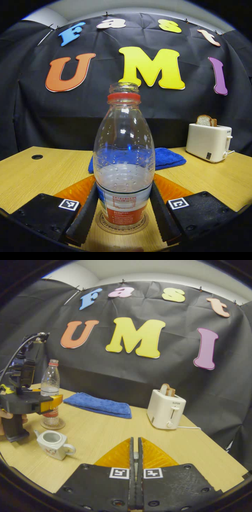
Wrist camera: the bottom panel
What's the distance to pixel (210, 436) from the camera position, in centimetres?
Looking through the camera, pixel (210, 436) is about 50.3 cm away.
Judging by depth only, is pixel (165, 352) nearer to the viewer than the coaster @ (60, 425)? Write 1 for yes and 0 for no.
0
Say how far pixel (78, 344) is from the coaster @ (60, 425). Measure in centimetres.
In the real scene, pixel (78, 344) and the coaster @ (60, 425) are separated by 67.0 cm, point to point.
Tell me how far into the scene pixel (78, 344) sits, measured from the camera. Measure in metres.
In this image, the depth of pixel (78, 344) is roughly 0.746 m.
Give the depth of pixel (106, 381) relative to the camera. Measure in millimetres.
From the lens, pixel (106, 381) is about 705 mm away.
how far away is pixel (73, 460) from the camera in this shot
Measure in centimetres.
Pixel (73, 460) appears at a camera distance of 18.6 cm.
